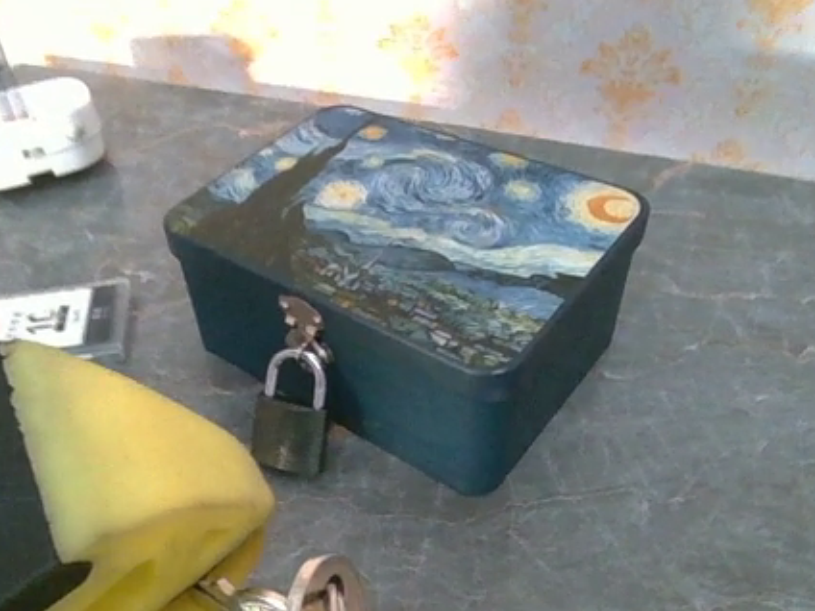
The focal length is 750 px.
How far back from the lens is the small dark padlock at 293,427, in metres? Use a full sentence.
The camera sees the small dark padlock at 293,427 at a depth of 0.306 metres.
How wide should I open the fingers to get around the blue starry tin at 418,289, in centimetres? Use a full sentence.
From the image, the width of the blue starry tin at 418,289 is estimated at 18.6 centimetres.
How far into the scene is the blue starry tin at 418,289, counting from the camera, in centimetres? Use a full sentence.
From the viewpoint of this photo, the blue starry tin at 418,289 is 28.0 centimetres away.
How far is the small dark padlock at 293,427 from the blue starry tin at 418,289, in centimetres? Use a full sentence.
The segment joining the small dark padlock at 293,427 and the blue starry tin at 418,289 has a length of 7.6 centimetres.
